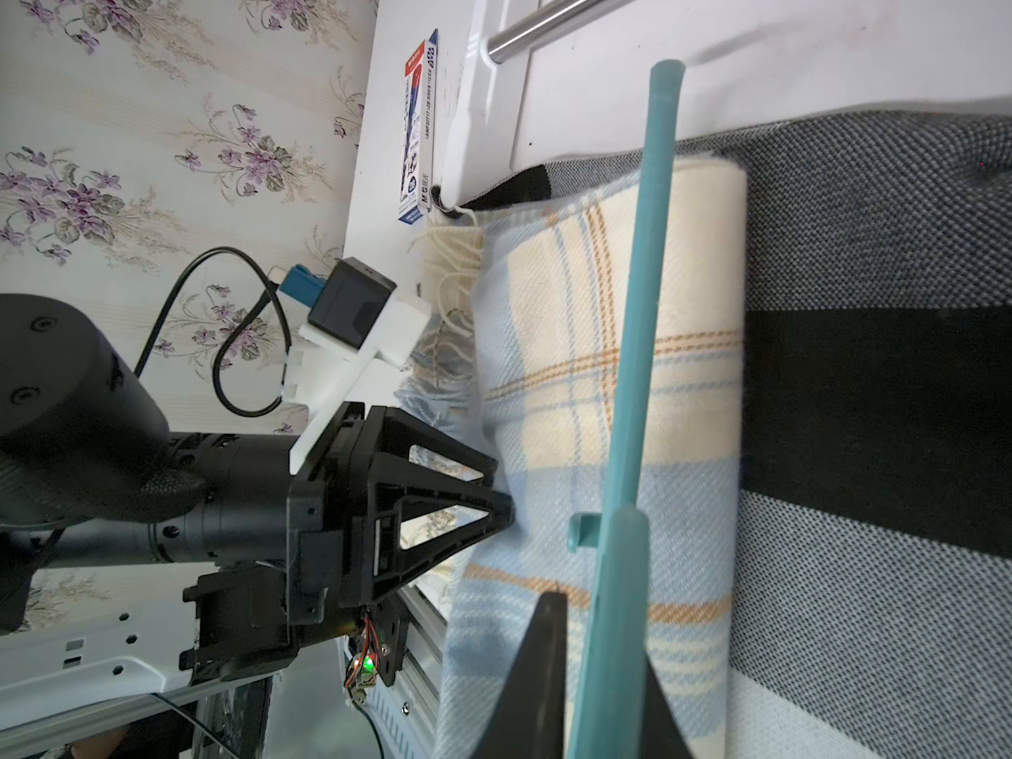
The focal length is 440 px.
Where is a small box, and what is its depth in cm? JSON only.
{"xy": [419, 67], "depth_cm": 47.5}
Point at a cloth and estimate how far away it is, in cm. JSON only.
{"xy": [551, 284], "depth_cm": 21.8}
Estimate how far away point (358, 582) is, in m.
0.199
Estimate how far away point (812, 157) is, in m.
0.176
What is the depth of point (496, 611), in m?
0.233
